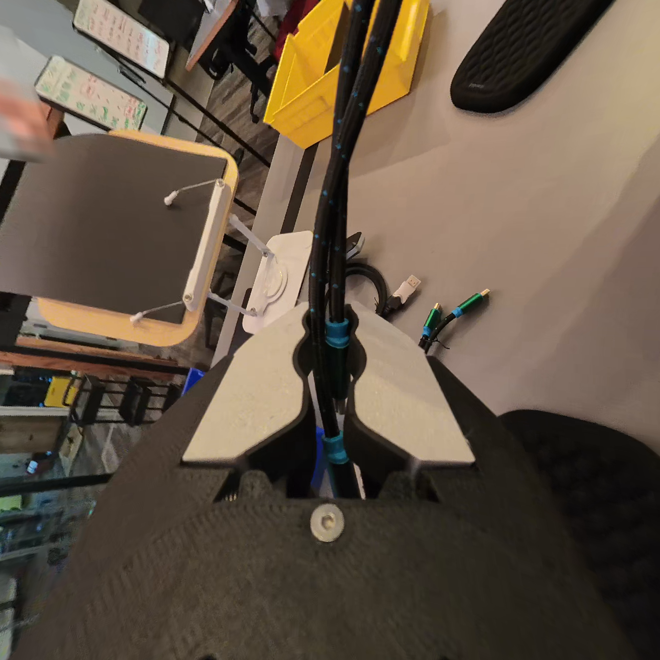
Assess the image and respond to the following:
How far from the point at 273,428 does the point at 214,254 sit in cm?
43.0

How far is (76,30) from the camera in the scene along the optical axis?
1130 millimetres

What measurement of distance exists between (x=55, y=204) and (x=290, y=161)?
463 mm

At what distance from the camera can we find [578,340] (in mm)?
248

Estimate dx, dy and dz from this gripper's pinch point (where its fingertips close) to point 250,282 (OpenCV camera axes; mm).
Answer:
(-191, -102, 518)

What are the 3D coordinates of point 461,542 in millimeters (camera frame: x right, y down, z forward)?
(22, 36, 46)

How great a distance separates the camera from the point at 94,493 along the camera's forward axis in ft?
10.90

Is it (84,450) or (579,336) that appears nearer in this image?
(579,336)

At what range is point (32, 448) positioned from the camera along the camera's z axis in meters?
4.51

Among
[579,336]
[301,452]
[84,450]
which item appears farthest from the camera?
[84,450]

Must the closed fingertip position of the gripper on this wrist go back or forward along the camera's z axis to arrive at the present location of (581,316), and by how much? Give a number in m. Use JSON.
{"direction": "forward", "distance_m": 0.107}

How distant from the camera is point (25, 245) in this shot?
0.45 meters

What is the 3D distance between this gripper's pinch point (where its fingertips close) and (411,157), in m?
0.40

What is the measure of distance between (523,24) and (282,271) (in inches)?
18.62

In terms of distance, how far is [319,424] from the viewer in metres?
0.42

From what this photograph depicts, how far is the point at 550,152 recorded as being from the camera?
0.30 meters

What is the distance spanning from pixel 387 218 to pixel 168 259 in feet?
1.13

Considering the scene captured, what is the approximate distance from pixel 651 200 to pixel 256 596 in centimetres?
37.9

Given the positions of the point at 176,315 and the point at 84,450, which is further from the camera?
the point at 84,450

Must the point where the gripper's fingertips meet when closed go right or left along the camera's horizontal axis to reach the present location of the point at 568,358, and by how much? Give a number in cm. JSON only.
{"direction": "right", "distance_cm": 21.4}

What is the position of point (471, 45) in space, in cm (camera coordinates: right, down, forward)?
(20.5, -41.1, 40.1)

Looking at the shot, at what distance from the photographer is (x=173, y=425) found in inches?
2.77

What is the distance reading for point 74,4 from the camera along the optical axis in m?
4.53

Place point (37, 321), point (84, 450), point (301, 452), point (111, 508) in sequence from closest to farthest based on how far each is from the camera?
point (111, 508)
point (301, 452)
point (37, 321)
point (84, 450)

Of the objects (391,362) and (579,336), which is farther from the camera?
(579,336)

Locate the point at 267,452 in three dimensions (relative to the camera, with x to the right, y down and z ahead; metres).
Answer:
(-0.015, 0.029, 0.065)

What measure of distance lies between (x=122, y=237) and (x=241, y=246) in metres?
1.86
